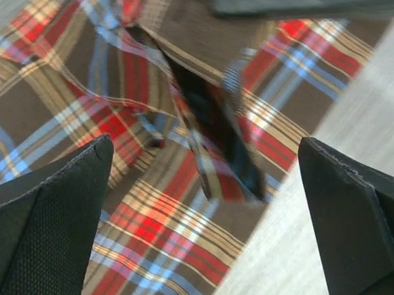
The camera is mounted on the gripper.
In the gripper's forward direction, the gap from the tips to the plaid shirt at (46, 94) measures 10.7 centimeters.
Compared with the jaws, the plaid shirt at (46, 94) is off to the left.
